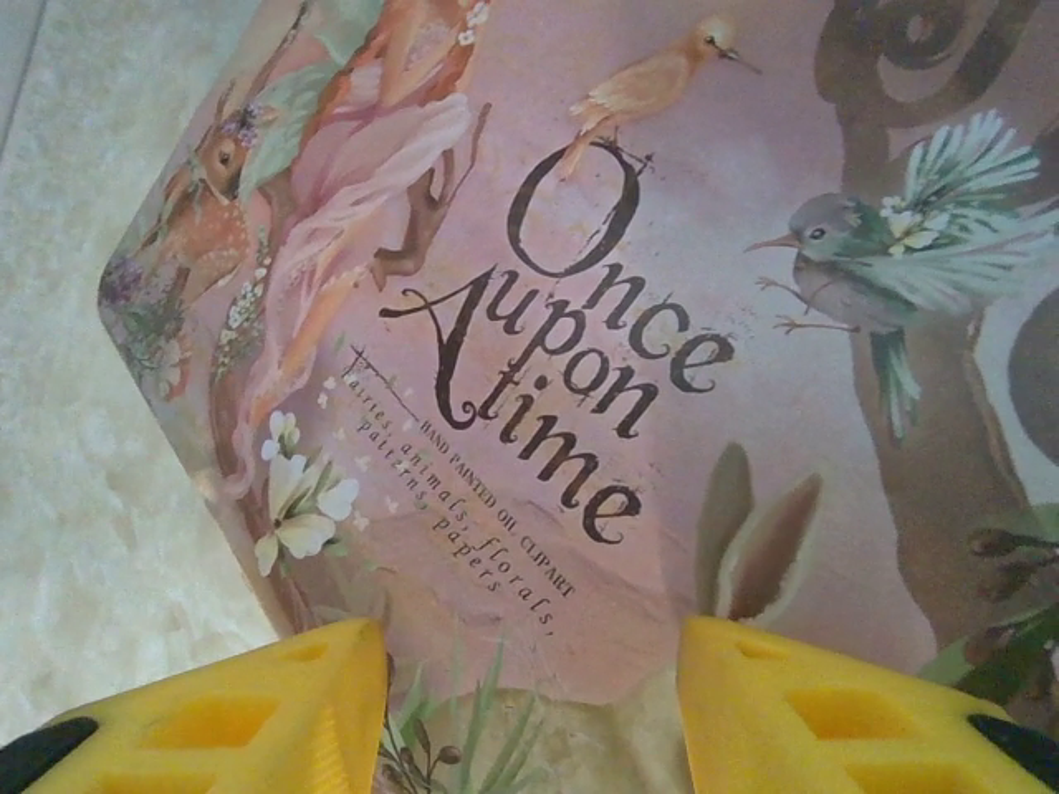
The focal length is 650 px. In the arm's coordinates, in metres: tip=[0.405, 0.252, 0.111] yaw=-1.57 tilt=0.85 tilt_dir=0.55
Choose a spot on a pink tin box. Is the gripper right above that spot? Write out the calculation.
Pink tin box: pixel (662, 298)
Where the gripper would land: (580, 639)
Error right in the picture ≈ 0.018 m
Error up in the picture ≈ 0.055 m
Picture right, in the arm's axes = (cos(yaw), sin(yaw)) = (cos(-1.57), sin(-1.57)) = (0.001, -1.000)
Picture up, in the arm's axes = (-sin(yaw), cos(yaw)) = (1.000, 0.001)
Move = error right × picture right + error up × picture up = 0.018 × (0.001, -1.000) + 0.055 × (1.000, 0.001) = (0.055, -0.018) m
Target = tip + move = (0.405, 0.252) + (0.055, -0.018) = (0.460, 0.234) m
Distance to move = √(0.055² + (-0.018)²) = 0.058 m
Lined up (within 0.02 m)? 0.058 ≥ 0.02, so no
